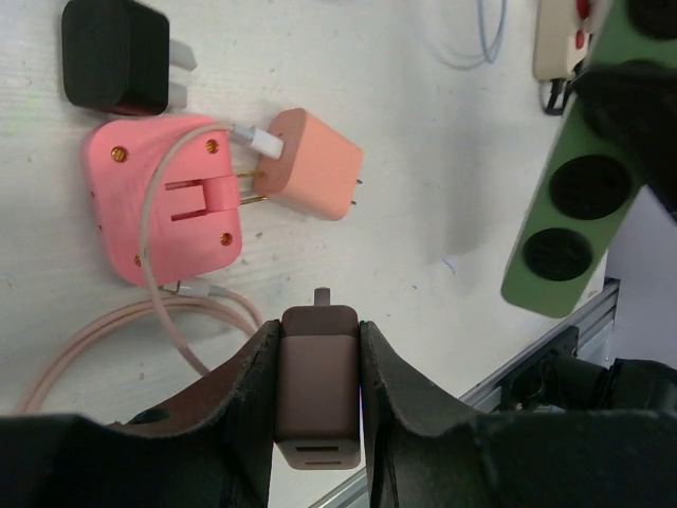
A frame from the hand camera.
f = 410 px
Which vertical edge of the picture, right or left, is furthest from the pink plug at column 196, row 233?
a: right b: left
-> a
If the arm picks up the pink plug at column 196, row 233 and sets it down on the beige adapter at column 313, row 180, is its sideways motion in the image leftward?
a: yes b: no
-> b
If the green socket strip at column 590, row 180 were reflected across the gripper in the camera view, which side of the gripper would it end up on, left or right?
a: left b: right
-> a
